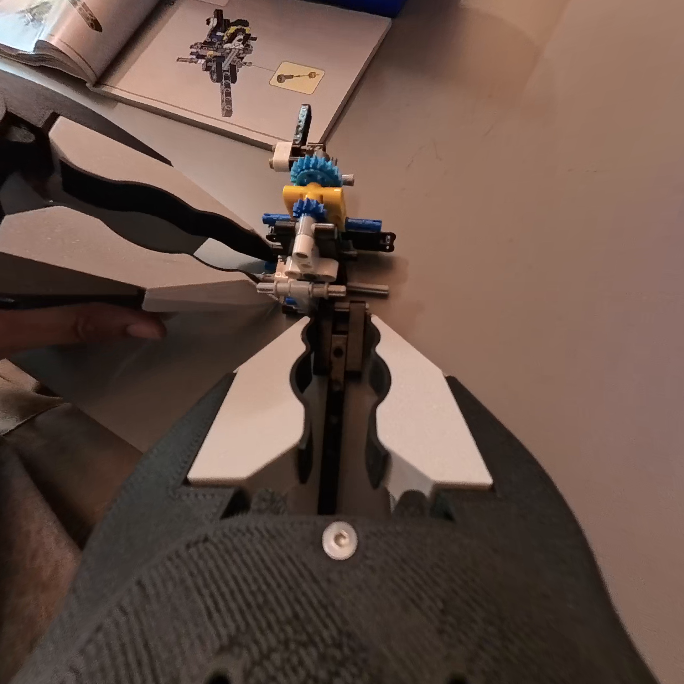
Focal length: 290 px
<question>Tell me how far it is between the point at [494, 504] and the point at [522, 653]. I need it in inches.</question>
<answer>I'd say 0.9 inches.</answer>
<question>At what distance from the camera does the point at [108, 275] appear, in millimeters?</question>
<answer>About 104 millimeters.</answer>
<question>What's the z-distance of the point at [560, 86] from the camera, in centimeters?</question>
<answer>17.8 centimeters or so.</answer>
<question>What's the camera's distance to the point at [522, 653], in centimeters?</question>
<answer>Looks like 3.9 centimeters.</answer>
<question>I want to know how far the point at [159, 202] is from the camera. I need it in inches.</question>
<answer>Its depth is about 5.2 inches.</answer>
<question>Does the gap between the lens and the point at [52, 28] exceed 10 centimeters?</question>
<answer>yes</answer>
